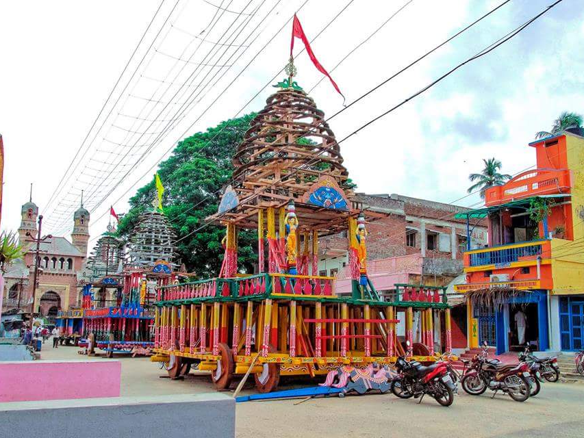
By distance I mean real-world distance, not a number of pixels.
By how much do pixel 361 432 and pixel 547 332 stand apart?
16.9 metres

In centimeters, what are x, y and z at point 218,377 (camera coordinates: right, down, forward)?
(-180, 387, 1355)

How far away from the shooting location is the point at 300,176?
673 inches

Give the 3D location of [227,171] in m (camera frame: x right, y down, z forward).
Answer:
(-3.89, -2.88, 33.57)

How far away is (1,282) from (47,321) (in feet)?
208

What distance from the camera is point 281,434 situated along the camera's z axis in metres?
8.67

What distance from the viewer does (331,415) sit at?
10459mm

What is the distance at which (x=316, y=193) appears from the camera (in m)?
15.4

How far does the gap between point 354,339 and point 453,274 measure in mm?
15722

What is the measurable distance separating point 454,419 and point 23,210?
7419 cm

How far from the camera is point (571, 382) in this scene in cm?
1850

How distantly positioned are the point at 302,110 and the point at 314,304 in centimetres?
588

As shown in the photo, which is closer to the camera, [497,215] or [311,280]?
[311,280]

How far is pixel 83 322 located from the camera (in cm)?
3366

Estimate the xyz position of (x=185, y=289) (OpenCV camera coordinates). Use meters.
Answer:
(-3.14, 2.06, 16.32)

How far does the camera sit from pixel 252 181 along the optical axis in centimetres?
1641

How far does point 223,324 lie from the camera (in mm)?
14373

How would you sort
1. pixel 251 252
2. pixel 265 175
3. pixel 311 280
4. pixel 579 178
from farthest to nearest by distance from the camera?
pixel 251 252 → pixel 579 178 → pixel 265 175 → pixel 311 280

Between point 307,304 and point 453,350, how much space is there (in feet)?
44.0

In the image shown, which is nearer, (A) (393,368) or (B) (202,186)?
(A) (393,368)

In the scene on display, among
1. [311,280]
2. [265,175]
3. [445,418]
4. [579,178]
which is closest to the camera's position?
[445,418]

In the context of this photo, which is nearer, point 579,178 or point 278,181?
point 278,181

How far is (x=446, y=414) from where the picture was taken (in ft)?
35.4
